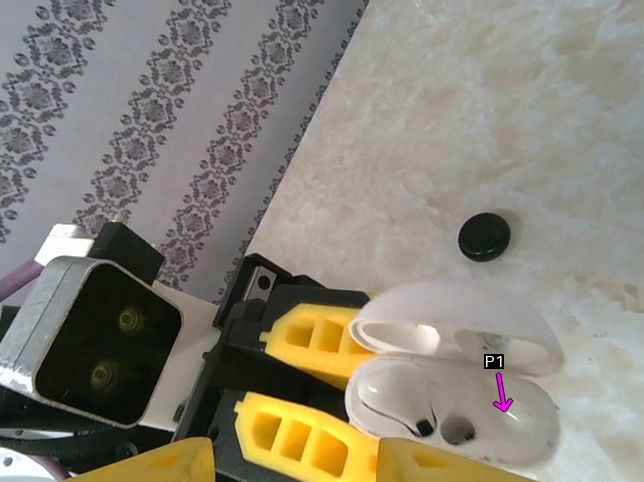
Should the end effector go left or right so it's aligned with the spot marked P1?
Right
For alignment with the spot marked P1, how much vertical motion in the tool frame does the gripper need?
Up 0.2 cm
